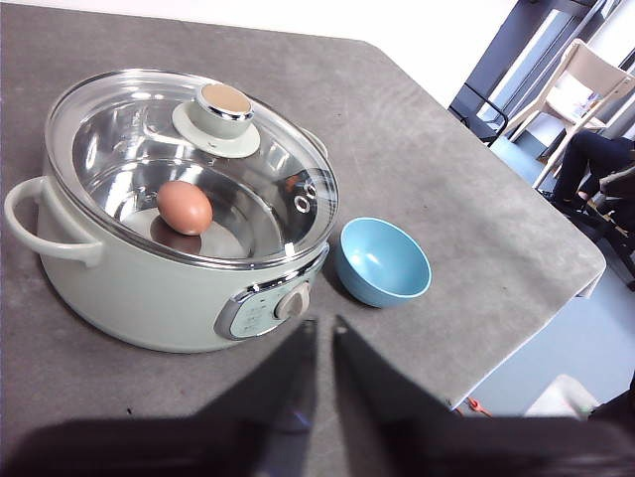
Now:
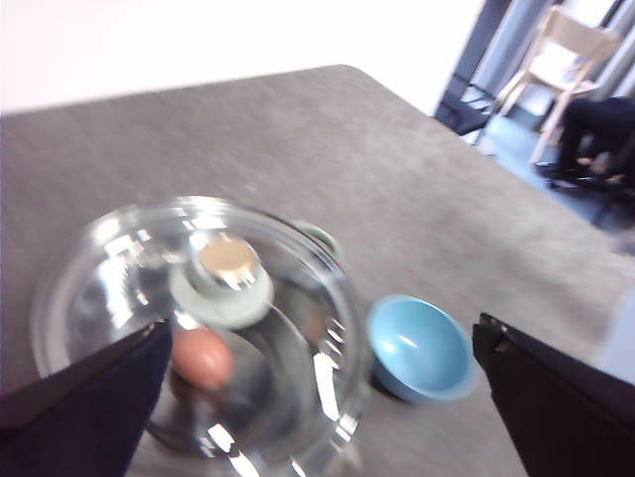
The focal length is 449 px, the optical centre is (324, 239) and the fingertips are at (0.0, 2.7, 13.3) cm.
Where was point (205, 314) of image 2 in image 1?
[200, 142]
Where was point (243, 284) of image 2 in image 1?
[235, 117]
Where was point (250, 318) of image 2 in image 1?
[236, 157]
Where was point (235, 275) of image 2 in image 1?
[230, 112]
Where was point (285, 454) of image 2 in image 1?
[249, 263]
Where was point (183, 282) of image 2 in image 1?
[184, 118]
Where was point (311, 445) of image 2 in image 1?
[272, 265]
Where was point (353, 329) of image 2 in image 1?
[325, 200]
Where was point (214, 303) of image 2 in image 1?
[208, 135]
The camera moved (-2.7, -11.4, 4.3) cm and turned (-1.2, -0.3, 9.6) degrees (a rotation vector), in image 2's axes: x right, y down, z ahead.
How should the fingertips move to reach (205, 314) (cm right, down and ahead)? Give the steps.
In image 1: (200, 142)
Lens distortion: small
Corrected for the turn = (200, 142) rotated by (1.2, 0.3, -9.6) degrees = (187, 154)
Shift in y = 154 - 314 = -160 px
Pixels from centre = 154 - 239 = -85 px
Depth = (focal length × move down - pixels from centre × move ahead) / shift = (449 × (-11.4) - (-85) × 4.3) / (-160) = (-5118.6 - (-365.5)) / (-160) = -4753.1 / (-160) = 29.7 cm
Right of the camera = (x - centre x) × depth / focal length = (205 - 324) × 29.7 / 449 = -7.9 cm
Down from the camera = (y - centre y) × depth / focal length = (314 - 239) × 29.7 / 449 = 5.0 cm
Offset = (right, down, depth) - fingertips = (-7.9, 5.0, 29.7) - (0.0, 2.7, 13.3) = (-7.9, 2.3, 16.4) cm
If I closed now, would that point be between the fingertips? no
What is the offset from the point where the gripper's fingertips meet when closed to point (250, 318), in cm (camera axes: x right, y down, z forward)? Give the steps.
In image 1: (236, 157)
Lens distortion: small
Corrected for the turn = (236, 157) rotated by (1.2, 0.3, -9.6) degrees = (225, 163)
Shift in y = 163 - 318 = -155 px
Pixels from centre = 163 - 239 = -76 px
Depth = (focal length × move down - pixels from centre × move ahead) / shift = (449 × (-11.4) - (-76) × 4.3) / (-155) = (-5118.6 - (-326.8)) / (-155) = -4791.8 / (-155) = 30.9 cm
Right of the camera = (x - centre x) × depth / focal length = (250 - 324) × 30.9 / 449 = -5.1 cm
Down from the camera = (y - centre y) × depth / focal length = (318 - 239) × 30.9 / 449 = 5.4 cm
Offset = (right, down, depth) - fingertips = (-5.1, 5.4, 30.9) - (0.0, 2.7, 13.3) = (-5.1, 2.7, 17.6) cm
If I closed now, would that point be between the fingertips? no
